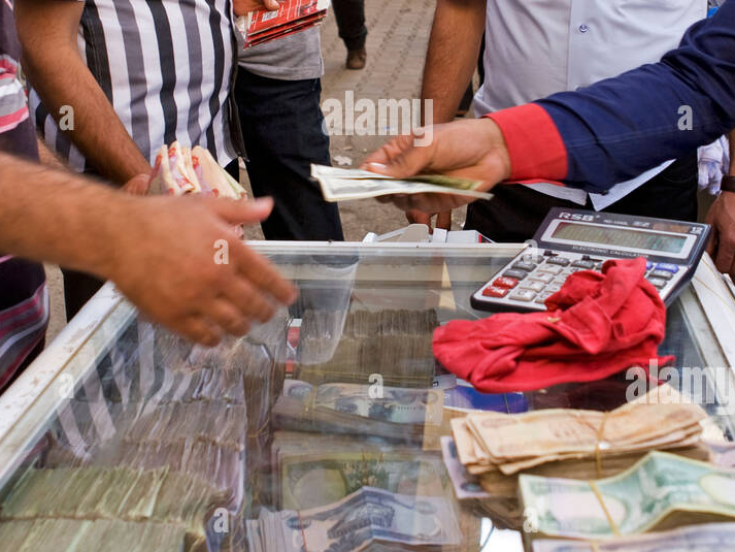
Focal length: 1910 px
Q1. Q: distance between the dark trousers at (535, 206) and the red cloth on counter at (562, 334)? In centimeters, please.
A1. 57.8 centimeters

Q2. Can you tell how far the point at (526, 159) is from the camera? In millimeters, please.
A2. 1649 millimeters

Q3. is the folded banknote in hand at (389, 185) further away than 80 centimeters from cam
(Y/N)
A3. Y

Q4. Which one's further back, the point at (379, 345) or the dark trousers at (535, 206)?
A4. the dark trousers at (535, 206)

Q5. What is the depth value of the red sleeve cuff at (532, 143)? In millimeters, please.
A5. 1651 millimeters

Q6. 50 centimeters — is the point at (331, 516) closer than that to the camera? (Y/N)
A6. N

